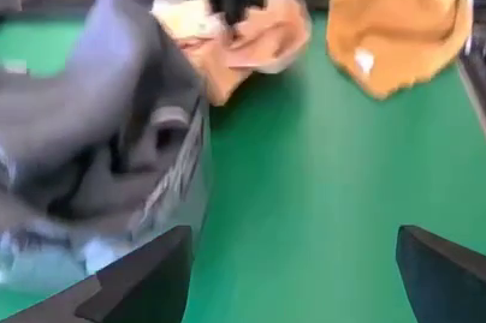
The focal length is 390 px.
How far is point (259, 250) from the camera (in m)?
0.321
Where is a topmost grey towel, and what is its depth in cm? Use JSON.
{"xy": [15, 155], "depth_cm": 18.9}
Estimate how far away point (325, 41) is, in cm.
53.6
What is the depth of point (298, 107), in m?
0.444
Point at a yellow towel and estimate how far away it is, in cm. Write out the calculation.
Pixel: (399, 15)
Edges: (329, 26), (470, 26)
Apparent span = 470 - 329 = 141 px
Physical span ≈ 17.5 cm
Depth = focal length * physical span / apparent span = 390 * 17.5 / 141 = 48.4 cm
